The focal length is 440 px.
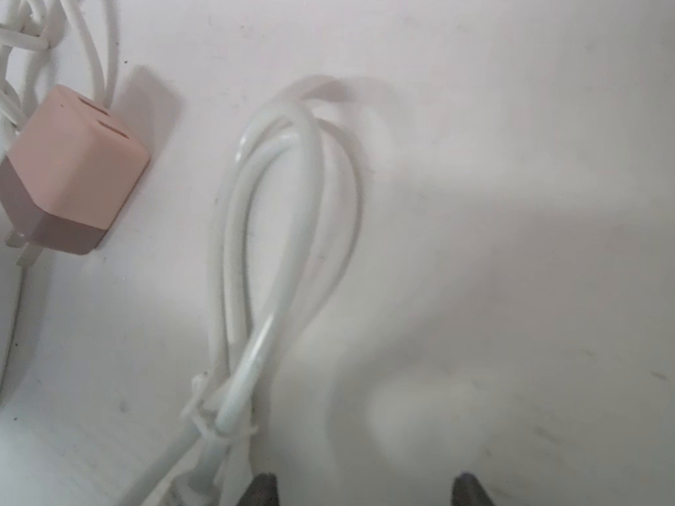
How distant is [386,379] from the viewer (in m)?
0.113

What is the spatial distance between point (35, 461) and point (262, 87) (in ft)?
0.507

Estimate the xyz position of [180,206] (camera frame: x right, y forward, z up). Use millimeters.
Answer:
(-55, 161, 16)

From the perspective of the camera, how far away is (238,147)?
14.7 centimetres

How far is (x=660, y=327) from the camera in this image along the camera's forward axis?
8.6 centimetres

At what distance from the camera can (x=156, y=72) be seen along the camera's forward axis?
0.182 meters

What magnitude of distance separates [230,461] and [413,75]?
0.378ft

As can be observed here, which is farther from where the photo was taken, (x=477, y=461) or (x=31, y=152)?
(x=31, y=152)

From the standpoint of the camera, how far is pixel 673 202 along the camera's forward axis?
0.088m

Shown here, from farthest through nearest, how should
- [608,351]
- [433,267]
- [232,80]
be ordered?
[232,80]
[433,267]
[608,351]

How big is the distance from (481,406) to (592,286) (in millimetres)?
35

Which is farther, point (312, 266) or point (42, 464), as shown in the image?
point (42, 464)

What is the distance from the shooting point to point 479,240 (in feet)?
0.351

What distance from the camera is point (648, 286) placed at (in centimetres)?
8.8

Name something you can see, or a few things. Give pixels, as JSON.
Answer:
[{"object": "tied white cable", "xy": [257, 360]}]

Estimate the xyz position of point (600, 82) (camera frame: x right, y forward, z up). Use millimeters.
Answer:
(62, 99, 37)

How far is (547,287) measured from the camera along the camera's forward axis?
0.098 m

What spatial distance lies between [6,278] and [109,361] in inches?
2.66
